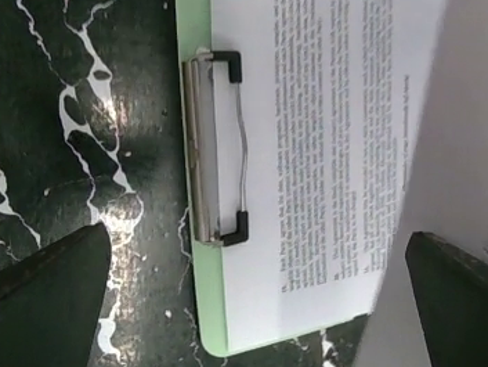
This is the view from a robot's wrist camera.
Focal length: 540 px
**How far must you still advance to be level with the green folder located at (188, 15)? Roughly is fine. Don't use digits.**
Fourteen centimetres.

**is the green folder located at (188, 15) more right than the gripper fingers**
No.

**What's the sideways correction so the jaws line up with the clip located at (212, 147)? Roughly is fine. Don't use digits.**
Three centimetres to the left.

